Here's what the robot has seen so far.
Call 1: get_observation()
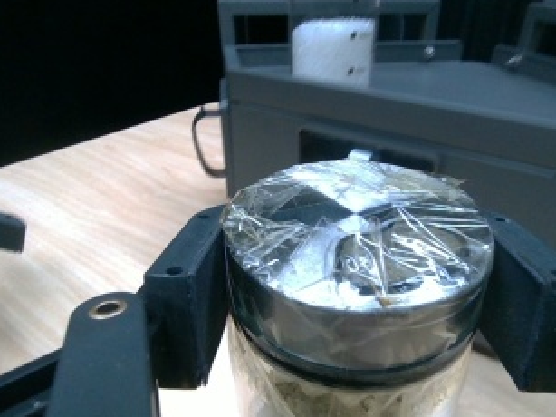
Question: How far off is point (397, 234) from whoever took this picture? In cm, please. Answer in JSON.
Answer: {"estimate_cm": 8.1}

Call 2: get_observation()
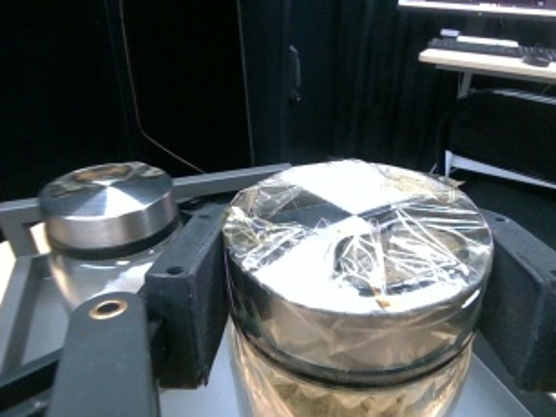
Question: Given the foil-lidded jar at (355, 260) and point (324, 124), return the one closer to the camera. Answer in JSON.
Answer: {"estimate": "foil-lidded jar at (355, 260)"}

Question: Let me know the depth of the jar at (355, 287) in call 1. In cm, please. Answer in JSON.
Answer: {"estimate_cm": 7.0}

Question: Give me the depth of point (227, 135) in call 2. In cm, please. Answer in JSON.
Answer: {"estimate_cm": 130.2}

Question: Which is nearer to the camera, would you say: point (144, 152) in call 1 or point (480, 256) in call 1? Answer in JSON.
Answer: {"estimate": "point (480, 256) in call 1"}

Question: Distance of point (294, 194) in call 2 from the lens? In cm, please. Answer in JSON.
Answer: {"estimate_cm": 9.5}

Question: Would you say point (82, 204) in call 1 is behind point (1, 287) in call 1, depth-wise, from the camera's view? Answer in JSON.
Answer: {"estimate": true}

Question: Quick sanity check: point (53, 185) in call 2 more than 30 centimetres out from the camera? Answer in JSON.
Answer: {"estimate": false}

